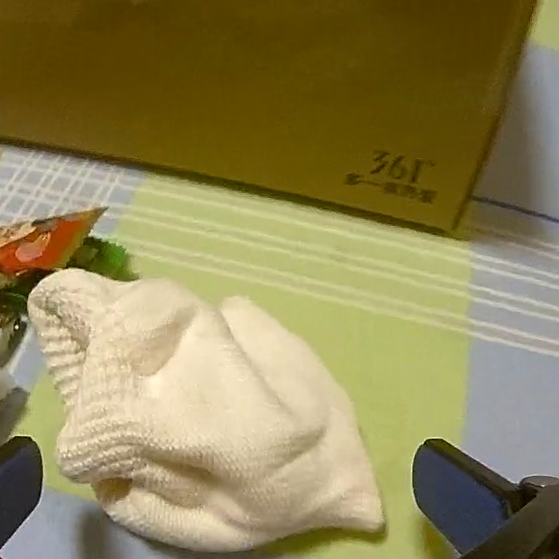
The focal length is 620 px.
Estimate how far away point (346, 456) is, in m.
0.170
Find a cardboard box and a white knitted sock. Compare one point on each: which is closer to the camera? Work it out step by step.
Cardboard box: pixel (164, 29), depth ≈ 20.9 cm
White knitted sock: pixel (210, 420), depth ≈ 15.4 cm
Depths: 15.4 < 20.9
Closer to the camera: white knitted sock
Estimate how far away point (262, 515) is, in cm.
15.7
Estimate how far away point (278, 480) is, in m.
0.156
